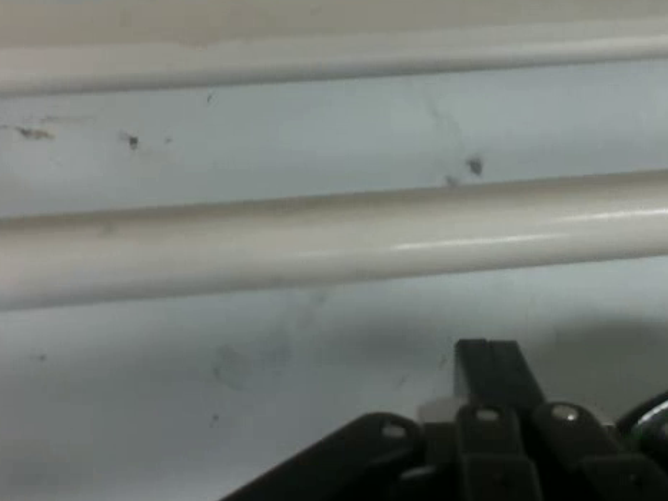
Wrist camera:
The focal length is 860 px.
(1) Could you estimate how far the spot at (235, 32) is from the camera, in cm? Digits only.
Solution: 16.1
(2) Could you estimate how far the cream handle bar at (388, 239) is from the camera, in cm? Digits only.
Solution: 18.9
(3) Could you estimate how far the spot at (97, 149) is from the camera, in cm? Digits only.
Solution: 30.9
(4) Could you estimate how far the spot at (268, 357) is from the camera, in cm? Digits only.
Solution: 28.3
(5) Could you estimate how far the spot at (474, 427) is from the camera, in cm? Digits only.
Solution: 13.0
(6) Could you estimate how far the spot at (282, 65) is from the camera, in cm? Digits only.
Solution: 15.7
